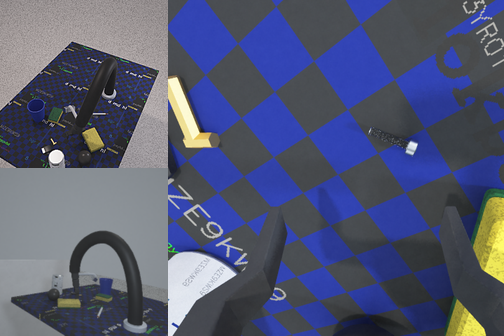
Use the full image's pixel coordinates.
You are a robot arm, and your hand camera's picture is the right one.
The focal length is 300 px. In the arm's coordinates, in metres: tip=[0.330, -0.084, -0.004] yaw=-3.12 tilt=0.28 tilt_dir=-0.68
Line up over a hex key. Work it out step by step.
Hex key: at (187, 116)
Going straight down, the gripper lands at: (376, 180)
Offset right in the image ≈ -0.095 m
Offset up in the image ≈ 0.029 m
Image right, in the arm's axes = (cos(yaw), sin(yaw)) = (cos(-3.12), sin(-3.12)) = (-1.000, -0.022)
Image up, in the arm's axes = (-sin(yaw), cos(yaw)) = (0.022, -1.000)
Move = offset right × image right + offset up × image up = -0.095 × (-1.000, -0.022) + 0.029 × (0.022, -1.000) = (0.096, -0.027) m
Goal = tip + move = (0.330, -0.084) + (0.096, -0.027) = (0.426, -0.111) m
Distance to move = √(0.096² + (-0.027)²) = 0.100 m
Lined up already (within 0.02 m)? 0.100 ≥ 0.02, so no
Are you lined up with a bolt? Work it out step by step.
Bolt: at (397, 141)
Going straight down, the gripper lands at: (376, 180)
Offset right in the image ≈ 0.010 m
Offset up in the image ≈ 0.025 m
Image right, in the arm's axes = (cos(yaw), sin(yaw)) = (cos(-3.12), sin(-3.12)) = (-1.000, -0.022)
Image up, in the arm's axes = (-sin(yaw), cos(yaw)) = (0.022, -1.000)
Move = offset right × image right + offset up × image up = 0.010 × (-1.000, -0.022) + 0.025 × (0.022, -1.000) = (-0.009, -0.025) m
Goal = tip + move = (0.330, -0.084) + (-0.009, -0.025) = (0.321, -0.109) m
Distance to move = √((-0.009)² + (-0.025)²) = 0.027 m
Lined up (within 0.02 m)? 0.027 ≥ 0.02, so no
